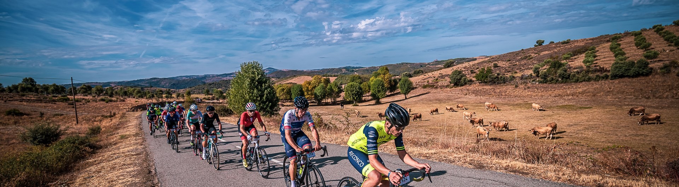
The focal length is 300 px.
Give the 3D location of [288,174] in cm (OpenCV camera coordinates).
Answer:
(-101, 160, 590)

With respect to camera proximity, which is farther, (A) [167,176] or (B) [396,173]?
(A) [167,176]

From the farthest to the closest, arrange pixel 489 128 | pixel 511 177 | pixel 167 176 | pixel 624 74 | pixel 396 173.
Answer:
pixel 624 74 → pixel 489 128 → pixel 167 176 → pixel 511 177 → pixel 396 173

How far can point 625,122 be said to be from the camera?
2416 centimetres

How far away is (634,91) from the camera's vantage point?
36.7 meters

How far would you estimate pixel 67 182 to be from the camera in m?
8.42

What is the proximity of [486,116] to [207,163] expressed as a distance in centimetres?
3508

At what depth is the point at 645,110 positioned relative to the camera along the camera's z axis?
92.4 feet

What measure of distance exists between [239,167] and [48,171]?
21.8 feet

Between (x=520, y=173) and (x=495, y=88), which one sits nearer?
(x=520, y=173)

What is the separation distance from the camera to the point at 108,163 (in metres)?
10.5

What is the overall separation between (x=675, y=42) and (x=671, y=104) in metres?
44.4

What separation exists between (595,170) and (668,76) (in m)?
49.9

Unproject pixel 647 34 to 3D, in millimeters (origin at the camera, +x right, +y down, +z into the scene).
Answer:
(81792, -15626, 78812)

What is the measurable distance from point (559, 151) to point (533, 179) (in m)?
4.58

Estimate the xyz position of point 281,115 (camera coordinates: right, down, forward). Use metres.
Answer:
(-6.49, 2.43, 33.12)

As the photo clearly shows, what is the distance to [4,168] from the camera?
911 centimetres

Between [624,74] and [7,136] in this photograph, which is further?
[624,74]

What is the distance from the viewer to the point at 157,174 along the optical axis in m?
8.49

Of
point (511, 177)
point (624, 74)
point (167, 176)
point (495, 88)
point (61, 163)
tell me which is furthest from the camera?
point (495, 88)

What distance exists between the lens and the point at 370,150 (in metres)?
3.44

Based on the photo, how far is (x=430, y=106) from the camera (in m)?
53.1

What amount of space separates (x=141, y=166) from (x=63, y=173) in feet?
9.48
